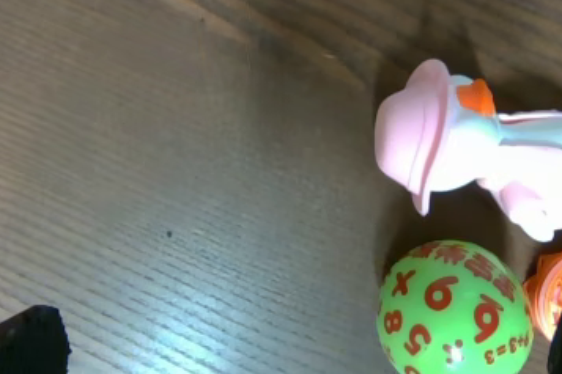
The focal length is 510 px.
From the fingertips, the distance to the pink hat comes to 5.5 inches.
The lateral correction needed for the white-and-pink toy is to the right.
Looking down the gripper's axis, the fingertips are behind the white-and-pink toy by 4.9 inches.
